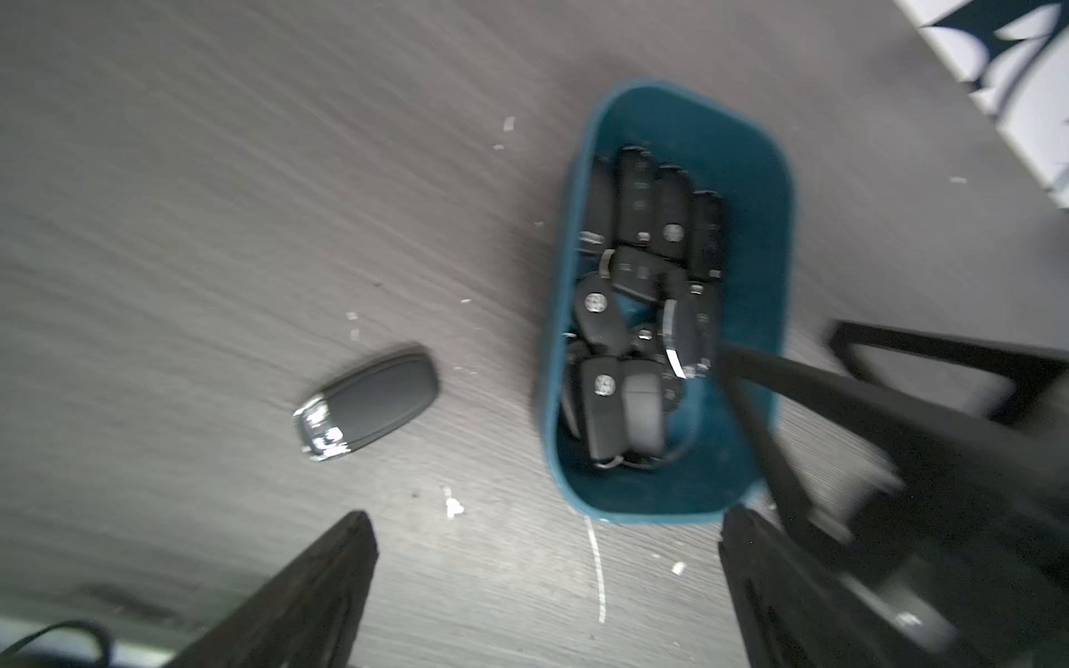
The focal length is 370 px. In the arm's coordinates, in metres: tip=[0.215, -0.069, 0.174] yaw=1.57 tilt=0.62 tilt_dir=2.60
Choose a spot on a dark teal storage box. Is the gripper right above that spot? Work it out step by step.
Dark teal storage box: at (651, 114)
Where the gripper would land: (458, 417)
Gap right in the image ≈ 0.116 m
Gap up in the image ≈ 0.184 m
Image right, in the arm's axes = (cos(yaw), sin(yaw)) = (cos(1.57), sin(1.57)) = (0.001, 1.000)
Image up, in the arm's axes = (-sin(yaw), cos(yaw)) = (-1.000, 0.001)
Move = gap right · image right + gap up · image up = 0.116 · (0.001, 1.000) + 0.184 · (-1.000, 0.001) = (-0.184, 0.116) m
New position = tip + move = (0.215, -0.069) + (-0.184, 0.116) = (0.031, 0.047) m
Distance to move = √((-0.184)² + 0.116²) = 0.218 m
Lined up (within 0.02 m)? 0.218 ≥ 0.02, so no
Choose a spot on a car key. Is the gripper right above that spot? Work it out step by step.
Car key: at (673, 182)
Where the gripper would land: (458, 417)
Gap right in the image ≈ 0.155 m
Gap up in the image ≈ 0.158 m
Image right, in the arm's axes = (cos(yaw), sin(yaw)) = (cos(1.57), sin(1.57)) = (0.001, 1.000)
Image up, in the arm's axes = (-sin(yaw), cos(yaw)) = (-1.000, 0.001)
Move = gap right · image right + gap up · image up = 0.155 · (0.001, 1.000) + 0.158 · (-1.000, 0.001) = (-0.158, 0.155) m
New position = tip + move = (0.215, -0.069) + (-0.158, 0.155) = (0.057, 0.086) m
Distance to move = √((-0.158)² + 0.155²) = 0.221 m
Lined up (within 0.02 m)? 0.221 ≥ 0.02, so no
